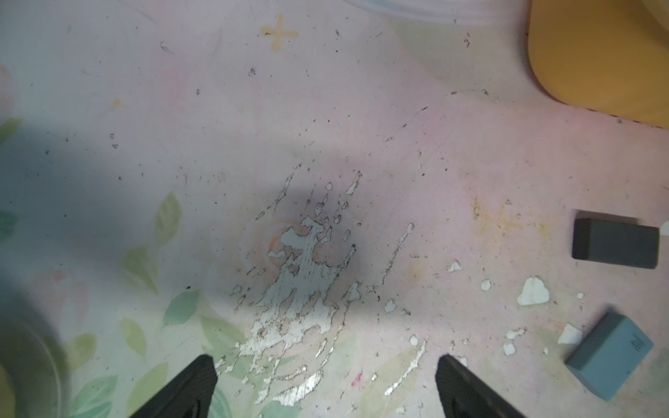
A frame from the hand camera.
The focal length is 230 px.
- hand-cam up/down offset from the tool axis to the blue eraser: 2 inches down
- remaining stroke from the gripper tips to the blue eraser: 1 inch
- left or right from the fingertips to the blue eraser: Right
